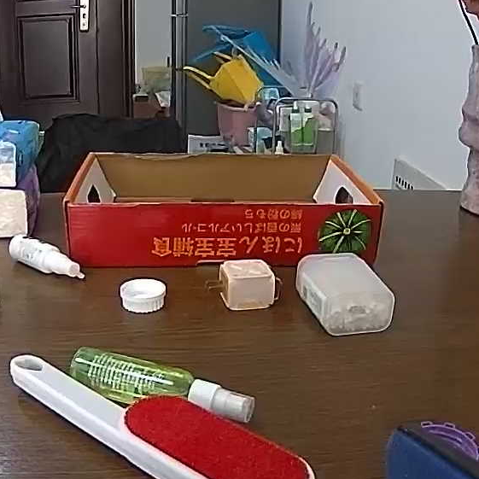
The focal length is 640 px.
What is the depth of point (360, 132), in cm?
217.4
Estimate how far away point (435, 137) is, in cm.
160.3
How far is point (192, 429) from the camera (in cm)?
37.7
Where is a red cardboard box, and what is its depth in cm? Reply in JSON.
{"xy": [134, 210], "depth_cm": 64.3}
